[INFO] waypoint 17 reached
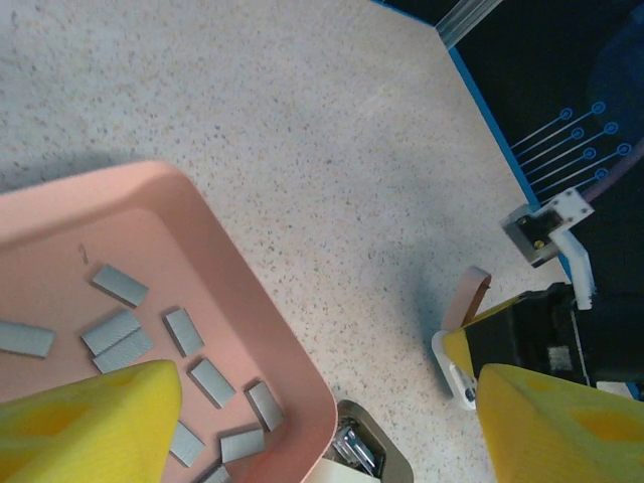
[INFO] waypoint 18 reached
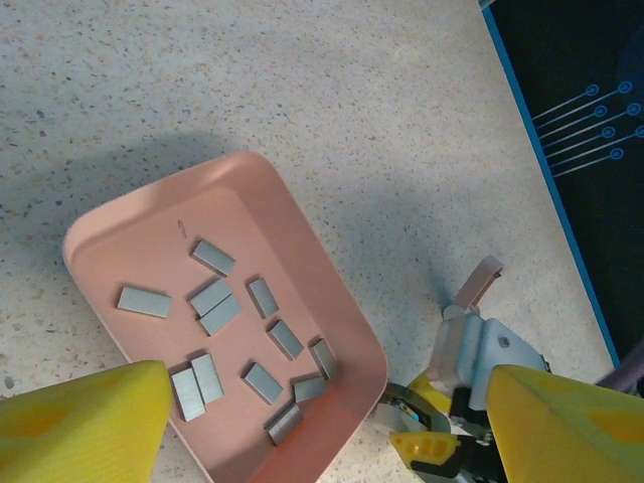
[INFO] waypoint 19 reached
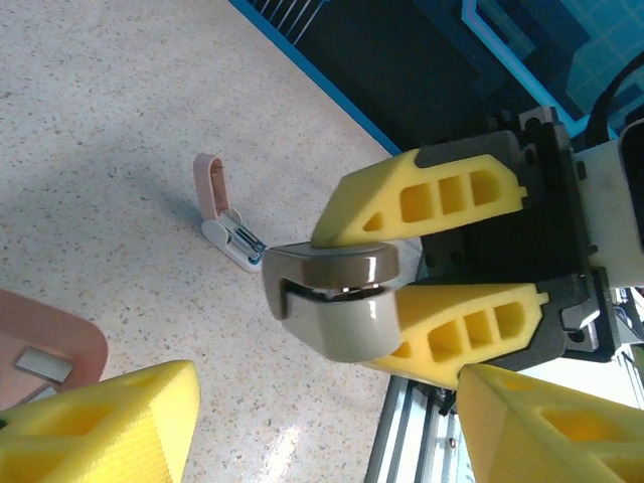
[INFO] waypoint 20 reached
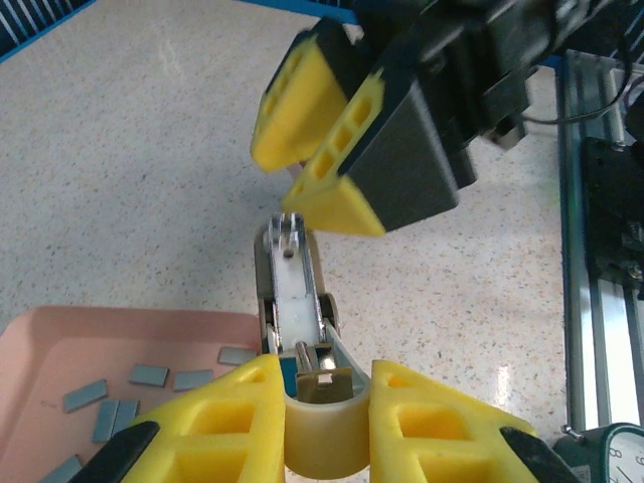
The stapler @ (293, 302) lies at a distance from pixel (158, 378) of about nineteen centimetres.
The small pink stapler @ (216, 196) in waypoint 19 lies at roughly thirty-four centimetres from the camera.
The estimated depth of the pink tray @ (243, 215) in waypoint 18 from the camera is twenty-eight centimetres.
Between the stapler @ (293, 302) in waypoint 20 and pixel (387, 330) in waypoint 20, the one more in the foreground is the stapler @ (293, 302) in waypoint 20.
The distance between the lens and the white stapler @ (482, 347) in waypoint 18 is twenty centimetres.
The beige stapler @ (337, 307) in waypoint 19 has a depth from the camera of ten centimetres.
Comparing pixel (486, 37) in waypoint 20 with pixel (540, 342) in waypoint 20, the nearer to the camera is pixel (486, 37) in waypoint 20.
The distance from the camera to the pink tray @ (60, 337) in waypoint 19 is twenty-three centimetres.
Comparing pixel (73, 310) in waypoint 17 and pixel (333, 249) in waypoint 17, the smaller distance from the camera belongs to pixel (73, 310) in waypoint 17.
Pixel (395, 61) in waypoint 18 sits forty-six centimetres from the camera.
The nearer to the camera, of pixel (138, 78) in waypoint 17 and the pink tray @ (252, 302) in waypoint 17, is the pink tray @ (252, 302) in waypoint 17.
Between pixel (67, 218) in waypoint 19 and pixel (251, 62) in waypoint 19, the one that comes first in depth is pixel (67, 218) in waypoint 19.
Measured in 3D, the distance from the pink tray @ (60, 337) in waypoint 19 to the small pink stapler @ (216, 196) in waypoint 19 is sixteen centimetres.
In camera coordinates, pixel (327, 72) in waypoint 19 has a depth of sixty-seven centimetres.
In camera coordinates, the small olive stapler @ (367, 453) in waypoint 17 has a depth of twenty-four centimetres.
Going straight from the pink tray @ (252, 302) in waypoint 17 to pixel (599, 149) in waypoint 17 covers sixty-one centimetres.
